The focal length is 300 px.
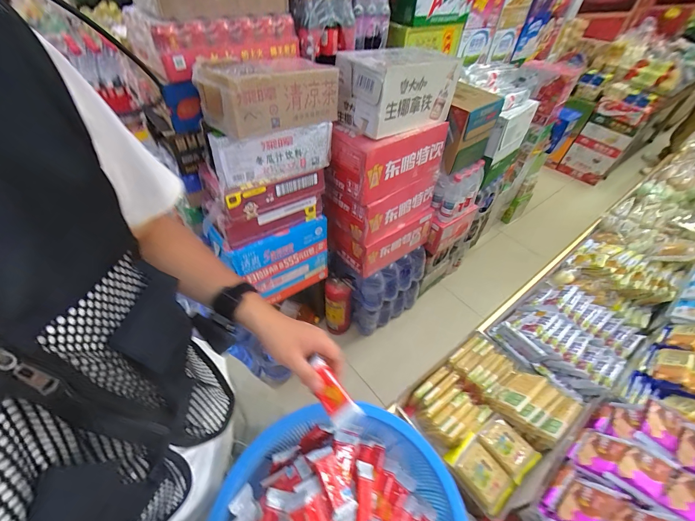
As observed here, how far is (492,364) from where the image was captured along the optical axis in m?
0.69

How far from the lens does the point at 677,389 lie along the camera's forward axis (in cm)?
55.6

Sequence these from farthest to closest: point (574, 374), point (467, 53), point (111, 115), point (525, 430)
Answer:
point (467, 53), point (574, 374), point (525, 430), point (111, 115)

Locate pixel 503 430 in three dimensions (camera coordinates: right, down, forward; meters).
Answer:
(0.306, 0.333, 0.587)

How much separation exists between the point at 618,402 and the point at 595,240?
26.28 inches

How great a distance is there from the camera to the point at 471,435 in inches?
22.84

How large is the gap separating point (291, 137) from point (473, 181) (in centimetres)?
80.5

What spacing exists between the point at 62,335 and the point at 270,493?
1.191 ft

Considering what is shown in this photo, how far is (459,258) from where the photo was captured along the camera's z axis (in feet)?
5.93

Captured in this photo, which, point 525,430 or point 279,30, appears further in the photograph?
point 279,30

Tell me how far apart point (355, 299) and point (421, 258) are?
14.93 inches

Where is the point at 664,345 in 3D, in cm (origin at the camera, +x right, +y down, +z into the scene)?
(66.7, 17.8, 63.1)

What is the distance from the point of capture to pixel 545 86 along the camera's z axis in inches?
60.90

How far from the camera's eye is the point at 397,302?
160.6 centimetres

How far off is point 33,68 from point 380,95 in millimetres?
769

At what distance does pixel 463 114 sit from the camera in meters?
1.02

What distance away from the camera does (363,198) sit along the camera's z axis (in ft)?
3.27

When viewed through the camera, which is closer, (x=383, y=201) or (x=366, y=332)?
(x=383, y=201)

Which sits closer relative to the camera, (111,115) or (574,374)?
(111,115)

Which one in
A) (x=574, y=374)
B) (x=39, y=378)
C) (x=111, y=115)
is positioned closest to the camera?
(x=39, y=378)

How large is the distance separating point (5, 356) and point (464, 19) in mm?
1679

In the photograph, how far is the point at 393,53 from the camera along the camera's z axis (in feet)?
3.02

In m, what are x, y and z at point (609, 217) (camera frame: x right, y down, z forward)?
(0.900, -0.147, 1.029)
